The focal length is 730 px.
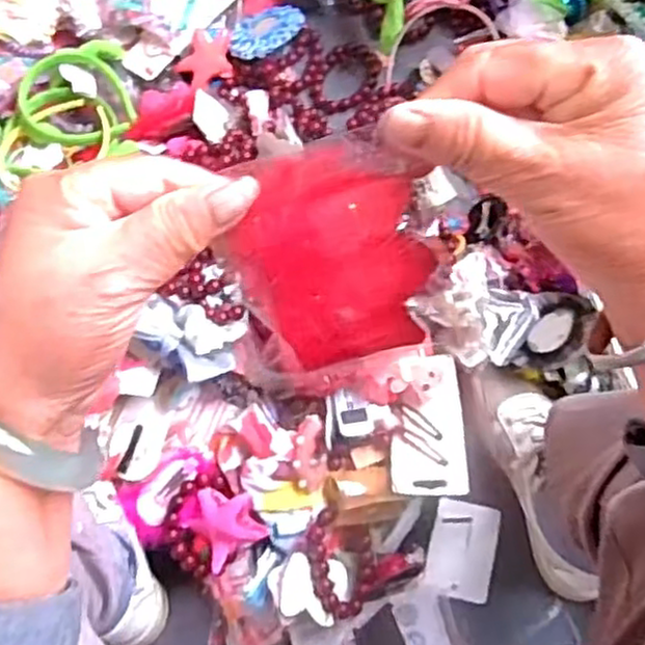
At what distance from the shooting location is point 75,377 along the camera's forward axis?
0.24 metres

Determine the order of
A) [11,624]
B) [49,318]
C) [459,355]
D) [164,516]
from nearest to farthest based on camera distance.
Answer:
[49,318] → [11,624] → [164,516] → [459,355]

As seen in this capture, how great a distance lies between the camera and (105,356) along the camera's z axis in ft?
0.80

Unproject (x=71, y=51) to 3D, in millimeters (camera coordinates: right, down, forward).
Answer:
(-292, -314, 803)

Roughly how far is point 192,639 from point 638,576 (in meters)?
0.48

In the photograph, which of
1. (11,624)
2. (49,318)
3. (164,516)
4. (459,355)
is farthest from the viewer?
(459,355)

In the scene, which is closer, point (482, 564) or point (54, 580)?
point (54, 580)

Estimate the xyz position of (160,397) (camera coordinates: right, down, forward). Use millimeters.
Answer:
(-157, 70, 717)

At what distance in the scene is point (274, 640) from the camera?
738mm

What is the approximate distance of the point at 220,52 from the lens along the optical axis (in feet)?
2.76

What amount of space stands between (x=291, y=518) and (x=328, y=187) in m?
0.51

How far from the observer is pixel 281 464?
2.290 feet

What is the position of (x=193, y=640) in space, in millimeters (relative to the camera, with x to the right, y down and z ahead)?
(-126, 301, 752)

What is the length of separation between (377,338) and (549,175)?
0.319ft

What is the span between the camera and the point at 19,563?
25.4 cm

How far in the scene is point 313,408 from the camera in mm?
726

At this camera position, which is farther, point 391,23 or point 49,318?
point 391,23

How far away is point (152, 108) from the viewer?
0.82 metres

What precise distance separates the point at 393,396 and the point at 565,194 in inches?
19.97

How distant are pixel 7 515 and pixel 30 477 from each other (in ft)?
0.04

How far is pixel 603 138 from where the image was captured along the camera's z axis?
0.726 ft

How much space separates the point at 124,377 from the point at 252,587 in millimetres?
222

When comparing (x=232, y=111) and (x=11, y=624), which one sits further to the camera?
(x=232, y=111)
